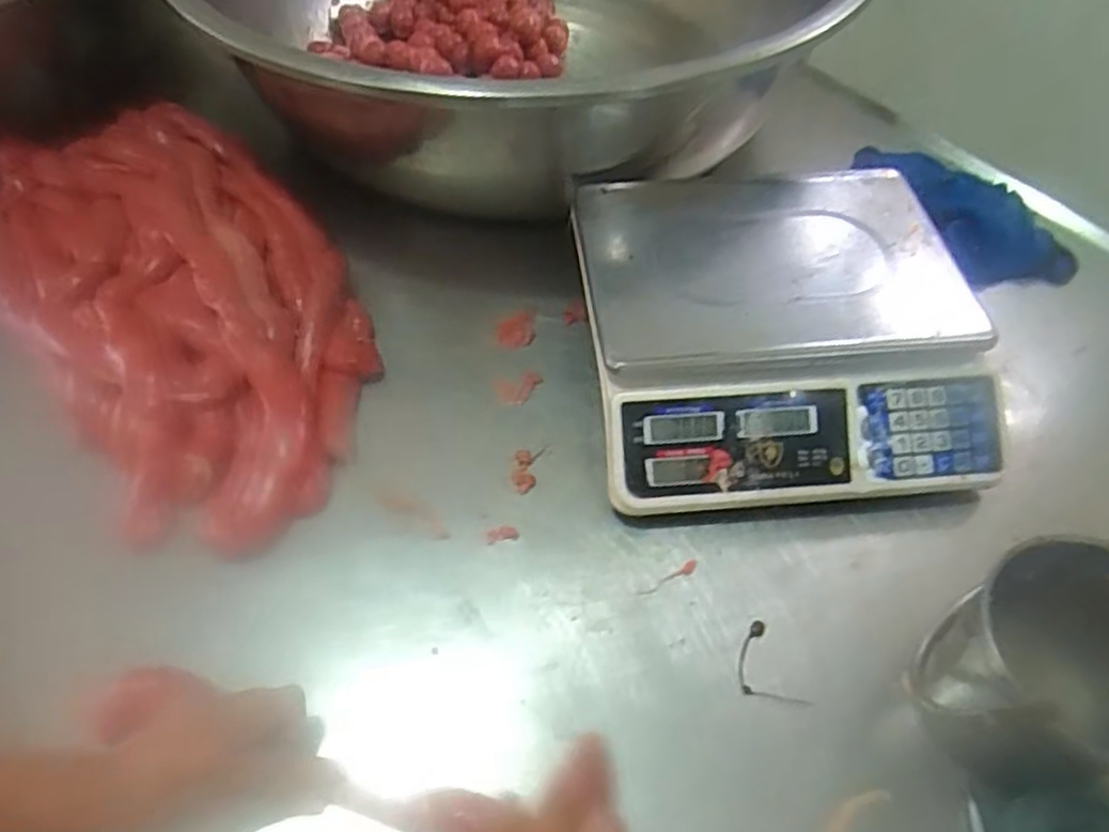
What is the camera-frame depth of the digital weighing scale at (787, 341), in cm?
68.4
